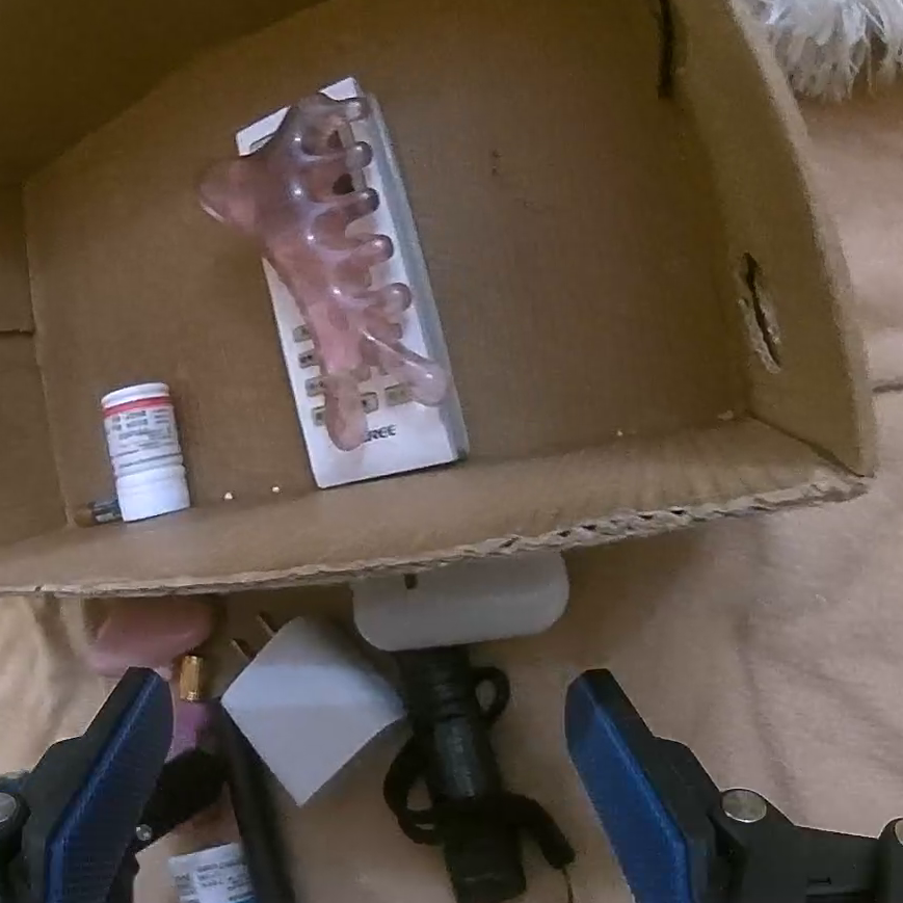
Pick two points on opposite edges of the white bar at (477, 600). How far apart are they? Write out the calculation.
Actual size ≈ 5.6 cm
Endpoints: (354, 617), (570, 588)
Size in the image = √((570 - 354)² + (617 - 588)²) = 218 px
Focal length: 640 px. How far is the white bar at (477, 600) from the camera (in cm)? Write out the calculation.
Depth = focal length · actual size / size in the image = 640 · 5.6 / 218 = 16.4 cm
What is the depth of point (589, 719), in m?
0.098
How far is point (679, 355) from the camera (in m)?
0.154
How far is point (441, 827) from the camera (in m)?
0.157
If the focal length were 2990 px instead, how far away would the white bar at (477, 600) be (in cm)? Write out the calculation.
Depth = focal length · actual size / size in the image = 2990 · 5.6 / 218 = 76.8 cm
